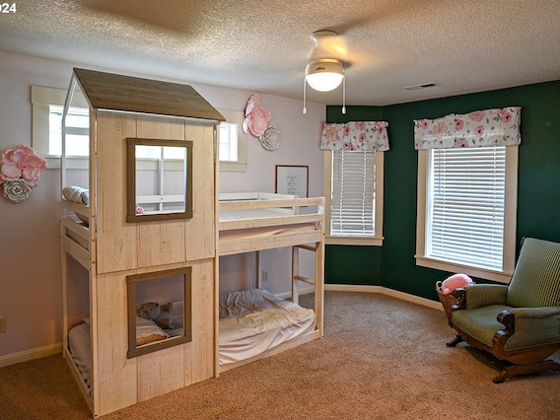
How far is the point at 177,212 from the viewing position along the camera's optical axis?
2.79m

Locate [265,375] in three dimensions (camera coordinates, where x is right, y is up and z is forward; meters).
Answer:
(-0.10, -1.21, 3.09)

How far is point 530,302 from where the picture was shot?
10.9 ft

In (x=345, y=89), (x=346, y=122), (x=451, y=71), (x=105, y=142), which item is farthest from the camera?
(x=346, y=122)

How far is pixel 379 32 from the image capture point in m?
2.59

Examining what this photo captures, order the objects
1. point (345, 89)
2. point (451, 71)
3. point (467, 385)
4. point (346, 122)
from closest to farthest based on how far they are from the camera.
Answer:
point (467, 385)
point (451, 71)
point (345, 89)
point (346, 122)

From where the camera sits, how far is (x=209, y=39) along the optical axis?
2776 mm

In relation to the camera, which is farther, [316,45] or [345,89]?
[345,89]

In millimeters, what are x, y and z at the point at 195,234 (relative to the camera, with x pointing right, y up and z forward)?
(-572, -164, 2879)

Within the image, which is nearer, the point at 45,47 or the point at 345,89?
the point at 45,47

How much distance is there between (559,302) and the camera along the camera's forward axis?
3.13m

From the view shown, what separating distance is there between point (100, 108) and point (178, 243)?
950mm

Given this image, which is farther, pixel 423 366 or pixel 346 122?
pixel 346 122

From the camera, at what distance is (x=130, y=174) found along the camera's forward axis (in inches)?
101

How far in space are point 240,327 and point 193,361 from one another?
0.50m

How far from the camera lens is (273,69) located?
3515 mm

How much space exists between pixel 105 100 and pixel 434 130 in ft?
11.2

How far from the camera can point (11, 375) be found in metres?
3.05

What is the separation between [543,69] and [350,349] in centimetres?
276

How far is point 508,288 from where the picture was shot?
3.57 meters

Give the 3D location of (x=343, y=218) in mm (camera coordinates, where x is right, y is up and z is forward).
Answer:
(791, -104, 5243)

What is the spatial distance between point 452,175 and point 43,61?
394cm

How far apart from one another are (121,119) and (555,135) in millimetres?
3602
